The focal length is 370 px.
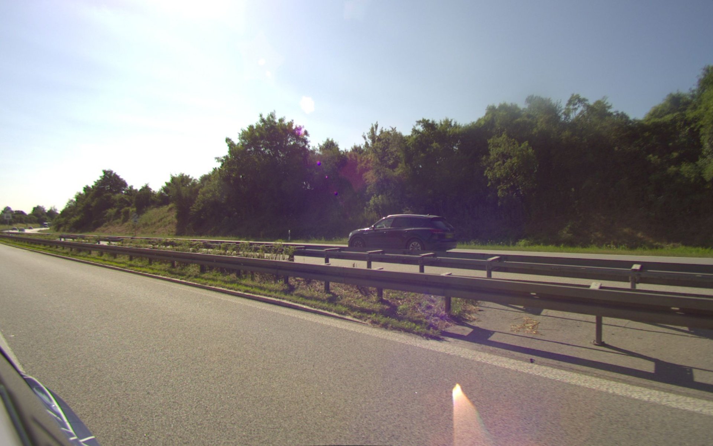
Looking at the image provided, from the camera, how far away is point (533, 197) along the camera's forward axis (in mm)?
23934

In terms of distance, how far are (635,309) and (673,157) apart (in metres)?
22.3

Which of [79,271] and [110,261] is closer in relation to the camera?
[79,271]

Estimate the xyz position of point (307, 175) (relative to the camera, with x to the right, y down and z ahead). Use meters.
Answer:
(-4.58, -4.68, 38.88)

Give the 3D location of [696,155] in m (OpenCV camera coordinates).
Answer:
(18.72, -3.45, 20.05)

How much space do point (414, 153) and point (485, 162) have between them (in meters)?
5.81

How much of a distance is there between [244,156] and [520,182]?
104 feet

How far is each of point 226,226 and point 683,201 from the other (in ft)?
139

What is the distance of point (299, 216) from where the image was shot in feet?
132

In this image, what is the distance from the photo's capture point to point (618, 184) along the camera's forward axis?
2152 centimetres

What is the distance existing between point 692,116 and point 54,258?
116 feet

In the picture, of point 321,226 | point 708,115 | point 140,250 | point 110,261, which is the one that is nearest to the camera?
point 140,250

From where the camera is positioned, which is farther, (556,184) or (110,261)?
(556,184)

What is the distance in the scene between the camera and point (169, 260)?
11558 mm

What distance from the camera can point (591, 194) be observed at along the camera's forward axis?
2232 centimetres

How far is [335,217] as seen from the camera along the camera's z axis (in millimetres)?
34493

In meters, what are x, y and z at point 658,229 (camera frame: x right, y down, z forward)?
(15.57, 0.40, 18.77)

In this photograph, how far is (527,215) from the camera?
952 inches

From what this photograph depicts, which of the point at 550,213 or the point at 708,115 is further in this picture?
the point at 550,213

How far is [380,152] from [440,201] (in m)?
8.33

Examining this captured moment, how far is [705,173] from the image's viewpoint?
61.2 feet

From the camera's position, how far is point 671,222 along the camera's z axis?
61.6 feet

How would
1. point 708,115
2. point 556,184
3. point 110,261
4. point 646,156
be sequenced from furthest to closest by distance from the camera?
1. point 556,184
2. point 646,156
3. point 708,115
4. point 110,261
